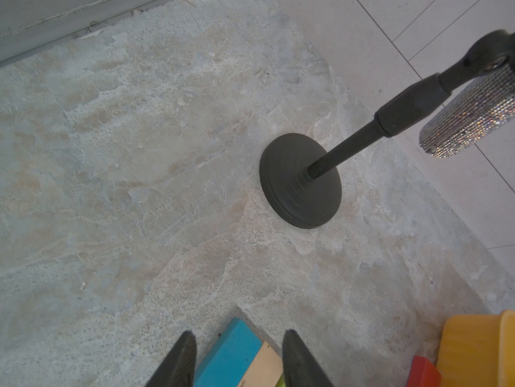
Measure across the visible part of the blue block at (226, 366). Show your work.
Actual size: about 3.2 cm
Endpoints: (207, 354), (241, 376)
Size in pixels = sqrt((241 - 207)^2 + (376 - 354)^2) = 40 px
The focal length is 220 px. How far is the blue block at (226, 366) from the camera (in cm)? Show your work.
Distance = focal length * actual size / size in pixels = 220 * 3.2 / 40 = 17.6 cm
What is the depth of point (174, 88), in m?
0.239
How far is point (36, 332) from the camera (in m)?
0.147
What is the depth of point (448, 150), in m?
0.200
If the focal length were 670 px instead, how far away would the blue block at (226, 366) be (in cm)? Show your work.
Distance = focal length * actual size / size in pixels = 670 * 3.2 / 40 = 53.6 cm
